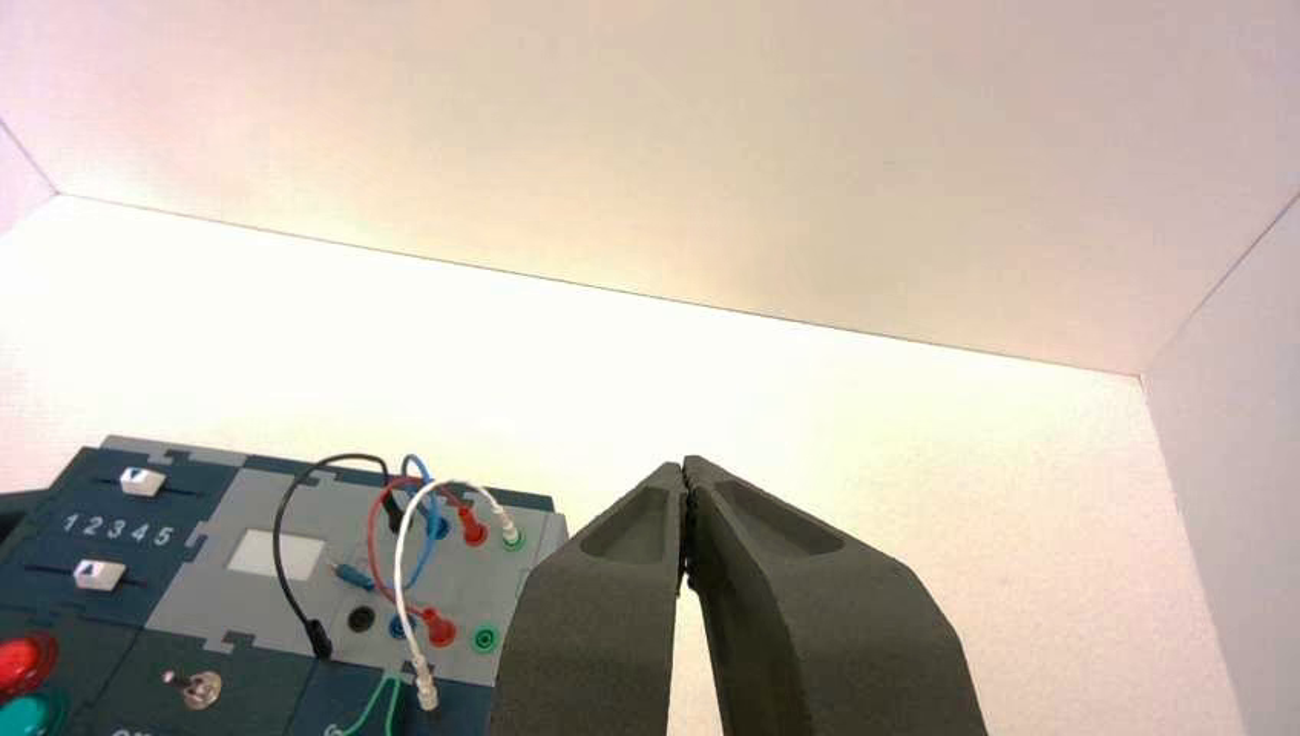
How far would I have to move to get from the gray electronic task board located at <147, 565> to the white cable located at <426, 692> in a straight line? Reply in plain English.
Straight-line distance, the gray electronic task board located at <147, 565> to the white cable located at <426, 692>: 7.7 inches.

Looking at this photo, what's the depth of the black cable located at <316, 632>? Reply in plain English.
The camera sees the black cable located at <316, 632> at a depth of 12.6 inches.

